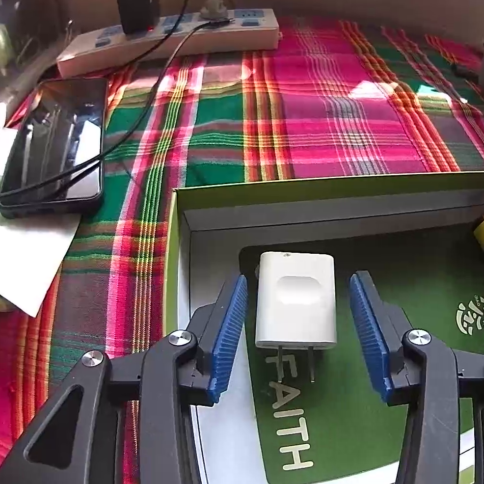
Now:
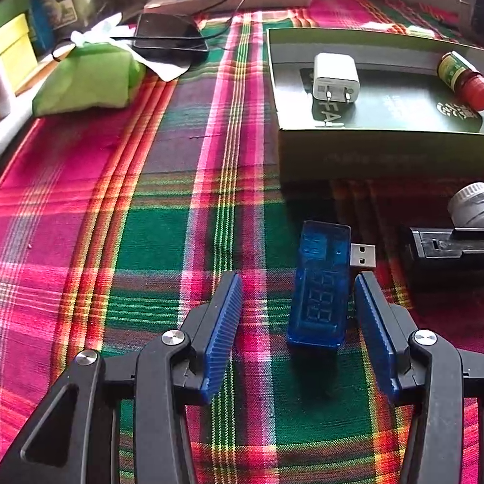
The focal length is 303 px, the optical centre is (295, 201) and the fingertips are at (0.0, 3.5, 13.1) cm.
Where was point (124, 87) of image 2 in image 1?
out of view
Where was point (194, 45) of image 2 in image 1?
[81, 181]
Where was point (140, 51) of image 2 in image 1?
[6, 212]
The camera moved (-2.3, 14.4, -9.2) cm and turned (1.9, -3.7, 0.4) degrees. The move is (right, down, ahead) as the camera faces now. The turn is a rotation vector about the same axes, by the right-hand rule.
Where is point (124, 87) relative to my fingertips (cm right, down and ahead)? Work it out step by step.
Match in image 1: out of view, so can't triangulate
Depth ≈ 19.5 cm
Right of the camera ≈ -13.2 cm
Down from the camera ≈ -8.9 cm
Offset = (right, down, depth) − fingertips = (-13.2, -8.9, 19.5) − (0.0, 3.5, 13.1) = (-13.2, -12.4, 6.4) cm
Between the fingers? no
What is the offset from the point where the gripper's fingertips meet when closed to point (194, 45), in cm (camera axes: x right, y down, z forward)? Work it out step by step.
Match in image 1: (81, 181)
Lens distortion: too large to triangulate
Depth ≈ 25.0 cm
Right of the camera ≈ -9.7 cm
Down from the camera ≈ -14.9 cm
Offset = (right, down, depth) − fingertips = (-9.7, -14.9, 25.0) − (0.0, 3.5, 13.1) = (-9.7, -18.4, 11.9) cm
Between the fingers? no
